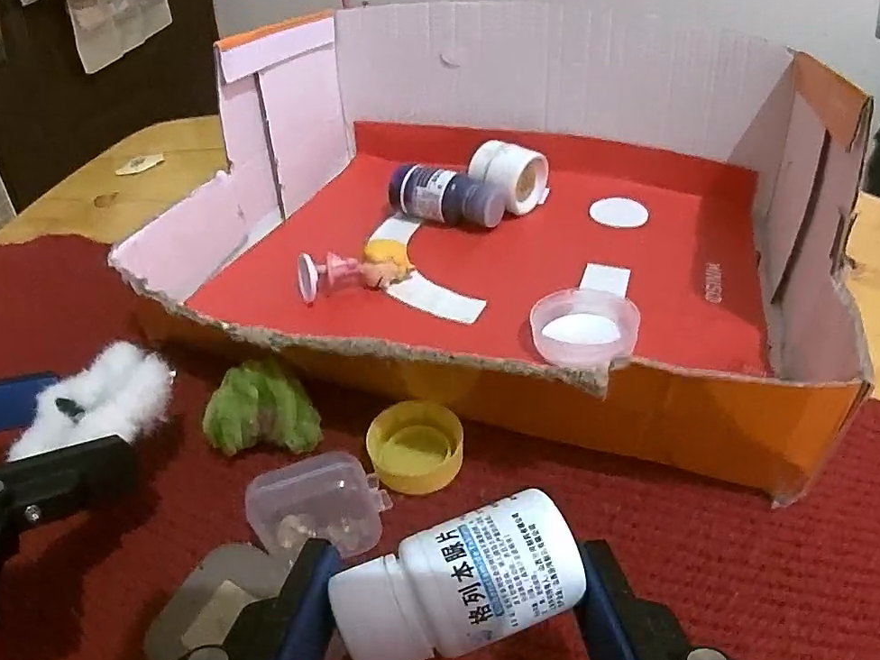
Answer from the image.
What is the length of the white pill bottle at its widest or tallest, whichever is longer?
0.046 meters
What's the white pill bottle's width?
0.024 meters
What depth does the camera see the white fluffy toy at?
0.135 meters
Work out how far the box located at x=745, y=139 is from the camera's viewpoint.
0.243 meters
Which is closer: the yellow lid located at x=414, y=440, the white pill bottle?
The white pill bottle
